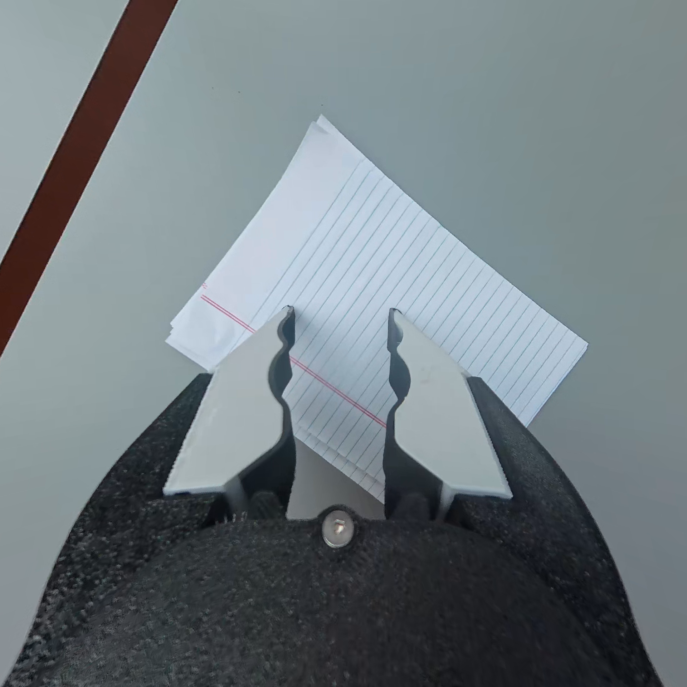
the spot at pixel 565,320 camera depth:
160 mm
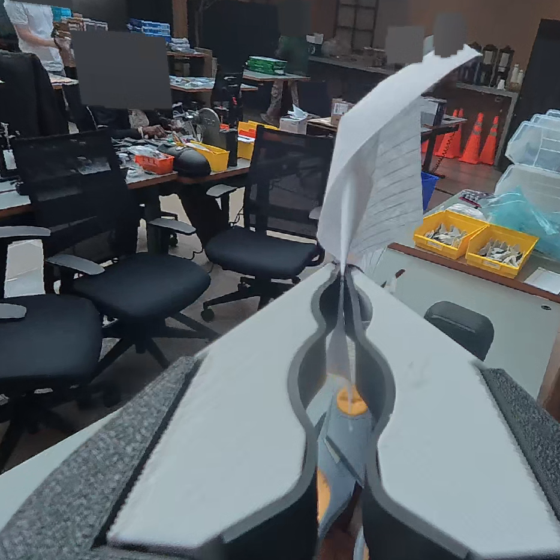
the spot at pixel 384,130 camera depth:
139 mm
